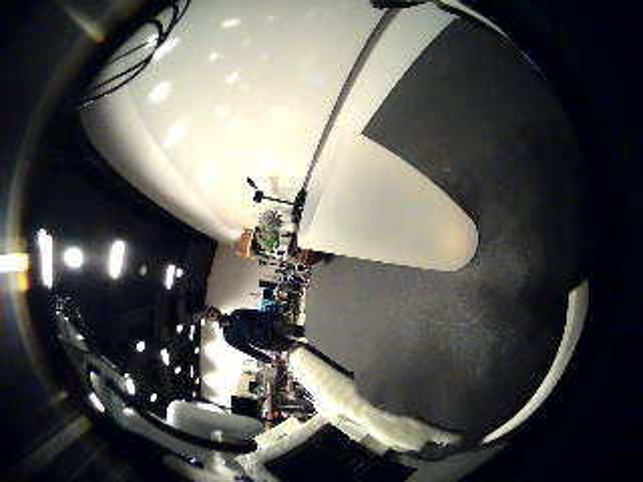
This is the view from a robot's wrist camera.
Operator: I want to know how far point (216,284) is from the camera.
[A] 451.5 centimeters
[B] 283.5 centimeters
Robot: [A]
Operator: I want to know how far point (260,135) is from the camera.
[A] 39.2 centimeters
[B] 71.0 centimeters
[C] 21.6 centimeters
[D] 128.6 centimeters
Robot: [B]
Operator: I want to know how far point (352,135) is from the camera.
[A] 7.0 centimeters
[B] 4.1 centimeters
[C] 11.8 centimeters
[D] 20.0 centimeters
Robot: [A]
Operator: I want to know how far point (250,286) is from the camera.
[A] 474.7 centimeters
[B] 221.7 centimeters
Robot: [A]
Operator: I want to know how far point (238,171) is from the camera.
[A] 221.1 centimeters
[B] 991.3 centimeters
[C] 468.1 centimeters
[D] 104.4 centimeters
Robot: [D]
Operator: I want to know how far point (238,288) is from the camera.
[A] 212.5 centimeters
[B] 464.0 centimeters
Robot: [B]
